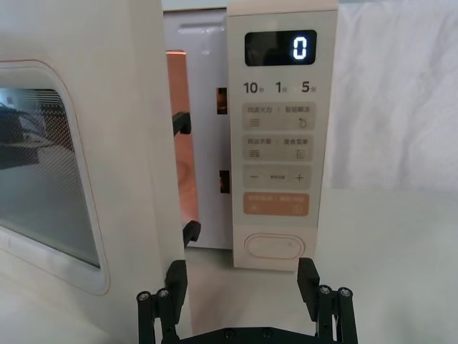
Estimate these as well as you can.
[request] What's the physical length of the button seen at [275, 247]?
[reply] around 2.3 in
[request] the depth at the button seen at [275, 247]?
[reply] around 10.8 in
